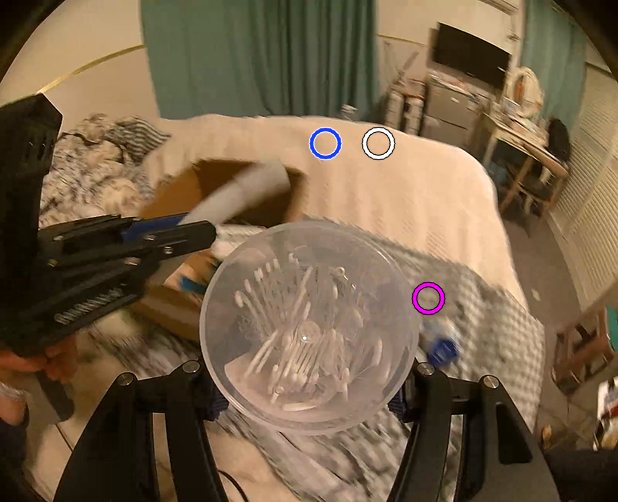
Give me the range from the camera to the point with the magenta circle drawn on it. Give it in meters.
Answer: 0.378
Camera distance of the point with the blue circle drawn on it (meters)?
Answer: 0.582
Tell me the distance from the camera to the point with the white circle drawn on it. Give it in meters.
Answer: 0.587
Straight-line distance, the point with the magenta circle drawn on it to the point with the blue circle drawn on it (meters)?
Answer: 0.461
